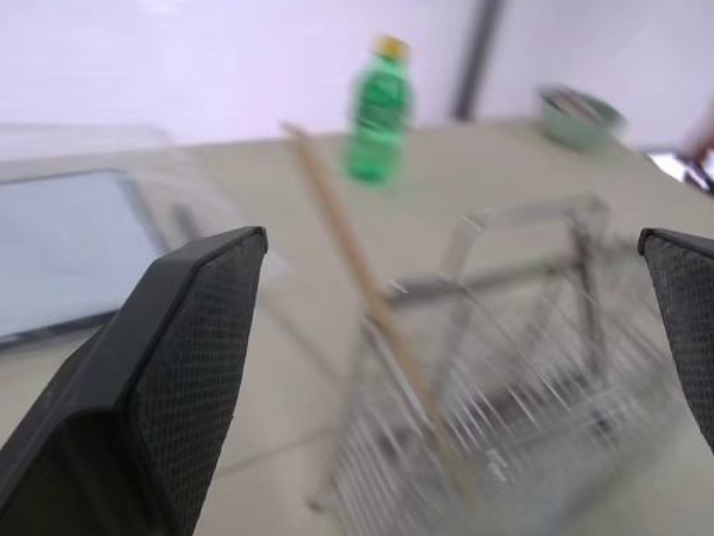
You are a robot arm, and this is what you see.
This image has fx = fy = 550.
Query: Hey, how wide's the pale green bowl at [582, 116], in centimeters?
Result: Approx. 12.9 cm.
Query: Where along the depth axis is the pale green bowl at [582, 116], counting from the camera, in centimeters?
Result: Approx. 83.2 cm.
